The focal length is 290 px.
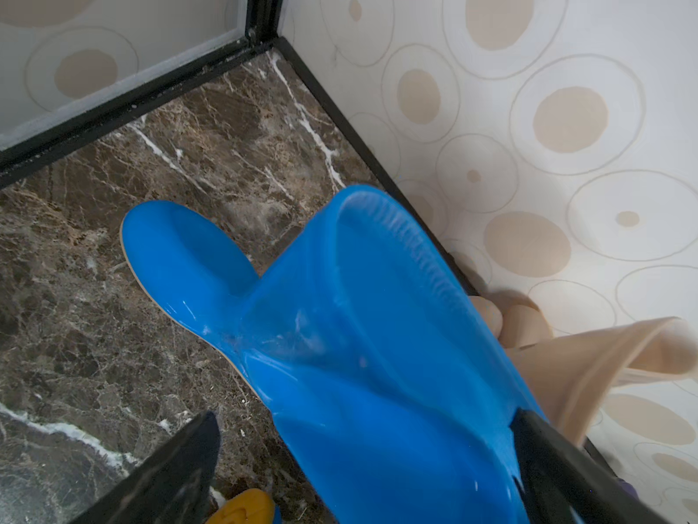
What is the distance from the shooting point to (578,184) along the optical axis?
0.286 metres

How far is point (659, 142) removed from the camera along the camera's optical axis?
0.742 ft

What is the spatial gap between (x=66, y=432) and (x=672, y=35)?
53.4cm

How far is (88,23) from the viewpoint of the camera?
0.903 feet

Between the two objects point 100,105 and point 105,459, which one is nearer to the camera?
point 105,459

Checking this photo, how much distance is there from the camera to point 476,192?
37.3cm

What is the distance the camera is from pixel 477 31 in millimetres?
262

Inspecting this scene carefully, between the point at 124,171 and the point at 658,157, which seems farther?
the point at 124,171

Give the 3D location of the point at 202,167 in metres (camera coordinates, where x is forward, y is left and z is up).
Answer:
(0.326, 0.158, 0.096)

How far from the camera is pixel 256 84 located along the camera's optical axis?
1.199 feet

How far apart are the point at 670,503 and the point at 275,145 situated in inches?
34.98

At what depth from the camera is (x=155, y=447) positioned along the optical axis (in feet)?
0.893

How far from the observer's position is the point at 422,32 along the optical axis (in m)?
0.294

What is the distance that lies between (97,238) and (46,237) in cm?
3.5

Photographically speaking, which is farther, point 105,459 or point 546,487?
point 105,459

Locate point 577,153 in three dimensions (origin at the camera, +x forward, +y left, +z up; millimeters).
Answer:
(270, -221, 98)

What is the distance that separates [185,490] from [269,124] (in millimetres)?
359

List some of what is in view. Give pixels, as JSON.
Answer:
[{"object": "upright blue boot", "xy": [379, 363]}, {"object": "beige boot", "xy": [583, 363]}]
